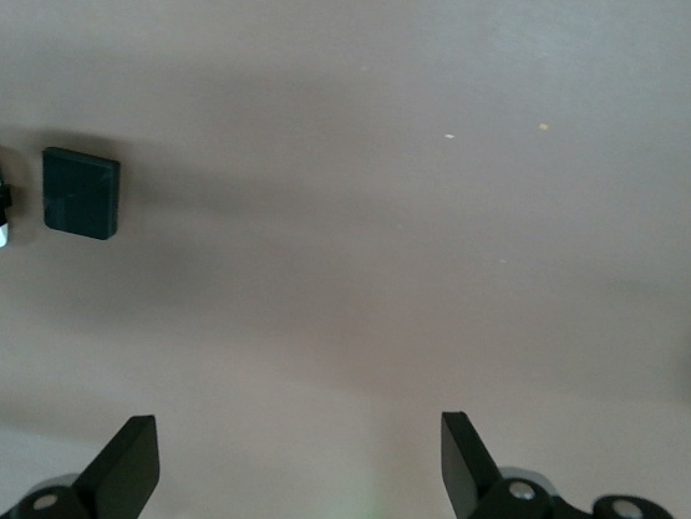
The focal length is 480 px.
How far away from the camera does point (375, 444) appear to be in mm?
588

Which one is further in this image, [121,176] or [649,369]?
[649,369]

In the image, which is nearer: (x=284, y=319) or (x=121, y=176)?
(x=121, y=176)

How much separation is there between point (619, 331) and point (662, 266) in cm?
7.9

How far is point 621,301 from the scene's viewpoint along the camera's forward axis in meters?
0.490

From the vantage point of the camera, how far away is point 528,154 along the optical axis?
439mm

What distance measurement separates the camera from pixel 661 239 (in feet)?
1.515

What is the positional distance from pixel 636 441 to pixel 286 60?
55.9cm

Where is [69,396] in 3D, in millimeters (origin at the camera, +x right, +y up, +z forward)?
(-347, -172, 595)

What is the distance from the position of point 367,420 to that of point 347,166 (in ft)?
0.994

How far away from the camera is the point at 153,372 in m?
0.570

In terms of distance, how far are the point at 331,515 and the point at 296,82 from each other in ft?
1.784

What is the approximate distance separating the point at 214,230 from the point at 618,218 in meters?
0.392

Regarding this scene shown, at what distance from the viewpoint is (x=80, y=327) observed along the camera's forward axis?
552mm

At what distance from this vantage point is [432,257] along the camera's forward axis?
0.486 meters

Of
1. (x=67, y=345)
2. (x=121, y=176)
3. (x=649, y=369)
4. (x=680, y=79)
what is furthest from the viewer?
(x=67, y=345)

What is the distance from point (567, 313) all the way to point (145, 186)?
448 mm

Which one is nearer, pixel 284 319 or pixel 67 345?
pixel 284 319

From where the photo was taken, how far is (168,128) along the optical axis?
45.2cm

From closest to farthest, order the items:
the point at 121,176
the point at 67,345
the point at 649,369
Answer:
the point at 121,176, the point at 649,369, the point at 67,345

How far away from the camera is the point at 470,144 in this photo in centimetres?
44.0

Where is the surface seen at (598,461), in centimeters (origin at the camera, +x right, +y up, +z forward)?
(29.5, -23.6, 57.3)

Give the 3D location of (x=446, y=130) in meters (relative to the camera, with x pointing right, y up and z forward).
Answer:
(0.091, 0.117, 0.435)
